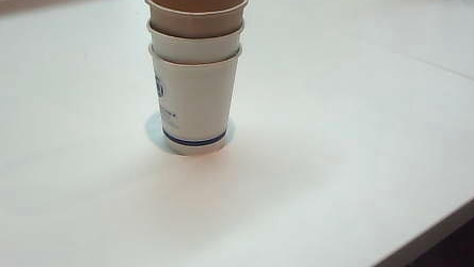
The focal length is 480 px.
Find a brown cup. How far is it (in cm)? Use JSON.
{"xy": [206, 1], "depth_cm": 38.5}
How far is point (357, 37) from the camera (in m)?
0.611
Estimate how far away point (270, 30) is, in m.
0.638
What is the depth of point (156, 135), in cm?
42.3
